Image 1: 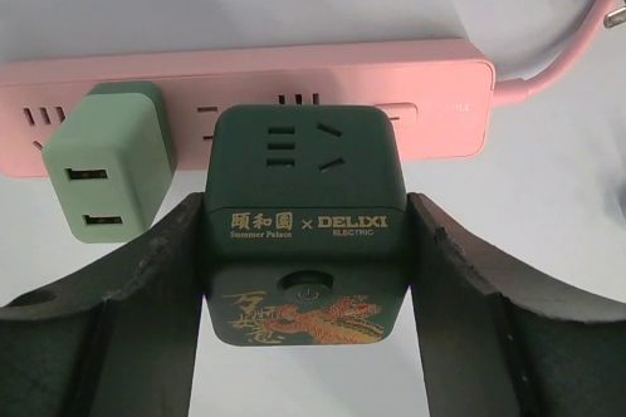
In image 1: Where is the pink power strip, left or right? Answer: right
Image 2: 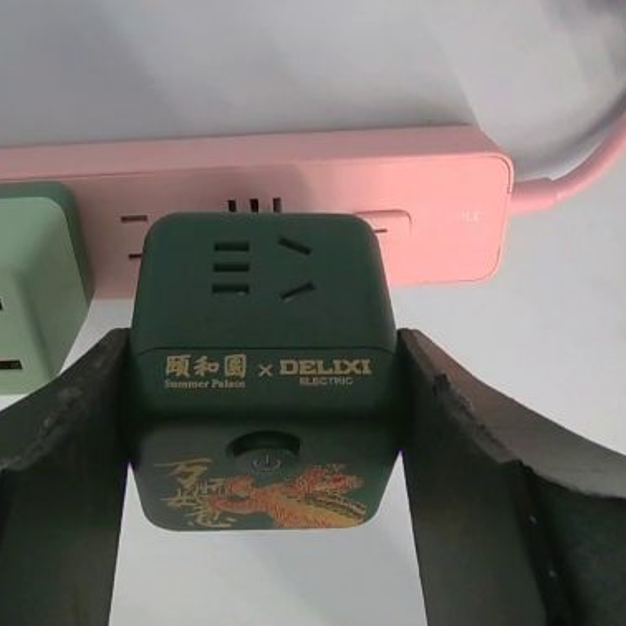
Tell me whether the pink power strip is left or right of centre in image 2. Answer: right
